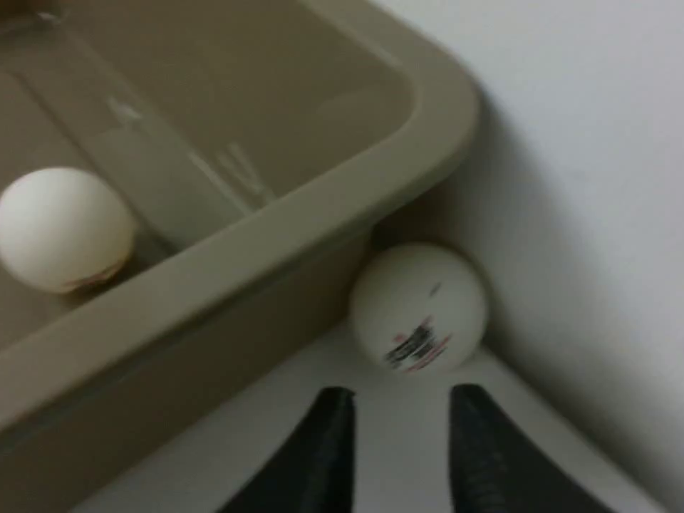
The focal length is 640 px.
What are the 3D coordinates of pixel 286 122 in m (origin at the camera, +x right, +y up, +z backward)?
(-0.018, 0.043, -0.211)

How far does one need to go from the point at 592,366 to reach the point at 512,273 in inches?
1.38

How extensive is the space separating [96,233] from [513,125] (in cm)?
12.5

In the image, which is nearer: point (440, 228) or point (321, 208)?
point (321, 208)

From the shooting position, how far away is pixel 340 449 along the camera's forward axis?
3.62 inches

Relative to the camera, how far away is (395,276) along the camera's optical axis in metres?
0.17

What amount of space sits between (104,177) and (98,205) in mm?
61

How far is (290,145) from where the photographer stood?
0.709 ft

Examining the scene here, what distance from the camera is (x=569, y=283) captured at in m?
0.17

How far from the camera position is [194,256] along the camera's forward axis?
0.11 meters

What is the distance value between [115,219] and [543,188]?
129mm

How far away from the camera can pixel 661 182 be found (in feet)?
0.45

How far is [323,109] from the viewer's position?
0.19 m

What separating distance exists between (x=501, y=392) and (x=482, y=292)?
3.7cm

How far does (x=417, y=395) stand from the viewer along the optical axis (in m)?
0.20

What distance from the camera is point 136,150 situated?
269 millimetres

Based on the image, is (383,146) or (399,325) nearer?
(383,146)

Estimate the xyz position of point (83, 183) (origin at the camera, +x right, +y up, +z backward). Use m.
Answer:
(-0.080, 0.022, -0.206)

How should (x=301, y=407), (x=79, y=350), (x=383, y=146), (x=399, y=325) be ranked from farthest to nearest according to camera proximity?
1. (x=301, y=407)
2. (x=399, y=325)
3. (x=383, y=146)
4. (x=79, y=350)

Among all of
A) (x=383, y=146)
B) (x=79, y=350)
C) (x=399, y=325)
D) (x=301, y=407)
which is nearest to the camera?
(x=79, y=350)

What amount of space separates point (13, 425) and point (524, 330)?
0.481 feet

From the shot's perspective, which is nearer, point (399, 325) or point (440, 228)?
point (399, 325)

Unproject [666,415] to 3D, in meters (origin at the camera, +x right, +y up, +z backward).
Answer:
(0.087, -0.043, -0.169)
